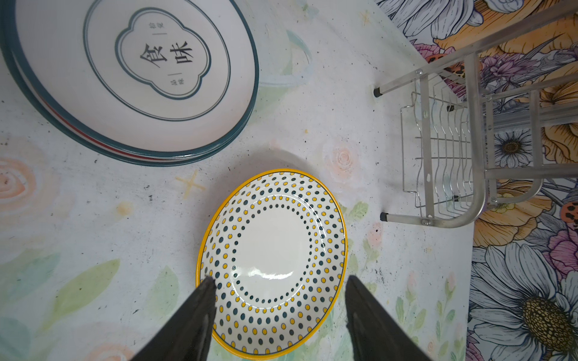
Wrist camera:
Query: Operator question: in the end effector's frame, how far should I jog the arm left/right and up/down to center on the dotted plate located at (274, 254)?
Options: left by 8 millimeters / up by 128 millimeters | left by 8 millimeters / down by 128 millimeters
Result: left by 8 millimeters / down by 128 millimeters
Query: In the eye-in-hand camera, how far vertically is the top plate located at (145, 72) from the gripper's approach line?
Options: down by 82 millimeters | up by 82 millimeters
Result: up by 82 millimeters
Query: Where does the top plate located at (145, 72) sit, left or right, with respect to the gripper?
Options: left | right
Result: left
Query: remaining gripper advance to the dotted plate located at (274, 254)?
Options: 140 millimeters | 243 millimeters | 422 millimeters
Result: 140 millimeters
